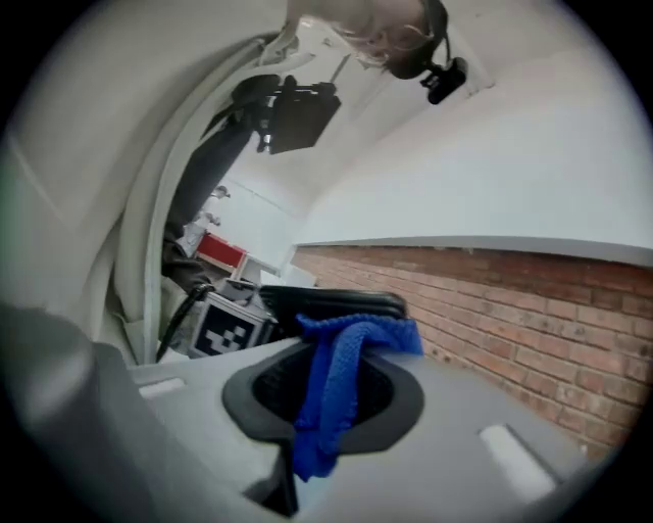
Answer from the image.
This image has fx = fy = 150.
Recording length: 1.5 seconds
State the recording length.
The recording length is 1.5 seconds.
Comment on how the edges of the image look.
The corners are dark and the view is curved, as with a wide fisheye lens.
Which one is closer to the lens, the cloth at x=341, y=373 or point x=257, y=251, in this image?
the cloth at x=341, y=373
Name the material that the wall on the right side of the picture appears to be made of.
The wall on the lower right appears to be made of reddish-brown brick.
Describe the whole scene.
A wide-angle view looks past a pale gripper with a dark holder-like part, where a bright blue cloth is draped. Behind it are a brick wall, a pale surface above it, and some clutter including a black-and-white square marker and a red item. Part of a person wearing a dark headband or headset appears at the top.
